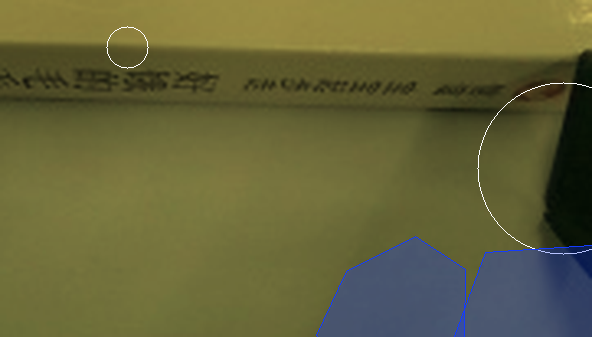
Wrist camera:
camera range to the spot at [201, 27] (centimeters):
8.9
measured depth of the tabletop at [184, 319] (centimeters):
9.2
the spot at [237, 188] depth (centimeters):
9.8
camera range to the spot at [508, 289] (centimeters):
10.2
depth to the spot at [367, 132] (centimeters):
10.4
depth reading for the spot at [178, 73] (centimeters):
9.3
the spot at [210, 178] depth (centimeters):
9.7
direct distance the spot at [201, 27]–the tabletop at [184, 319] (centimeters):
3.7
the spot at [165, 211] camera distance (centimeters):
9.5
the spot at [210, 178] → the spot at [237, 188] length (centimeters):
0.4
